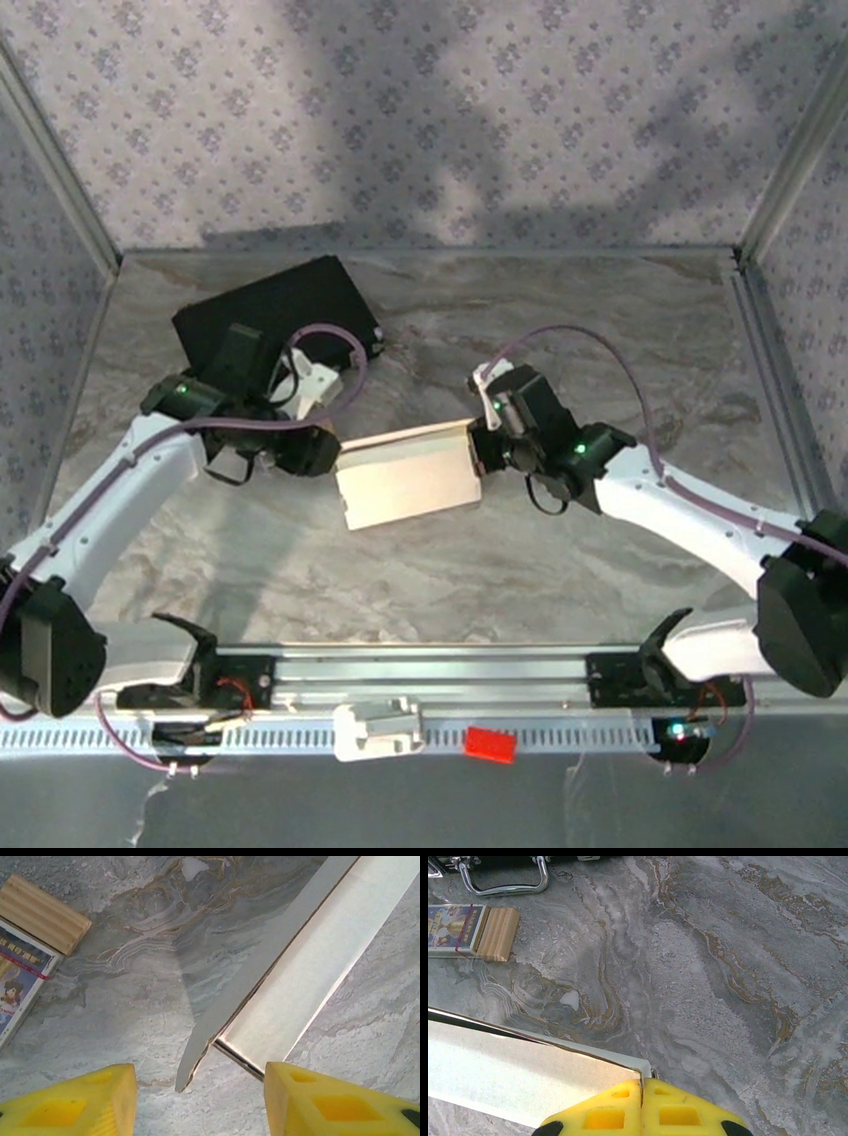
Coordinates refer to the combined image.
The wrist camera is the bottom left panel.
the ribbed wooden block at x=40, y=914 span (centimeters) = 6
the ribbed wooden block at x=40, y=914 grip opening (centimeters) = 3
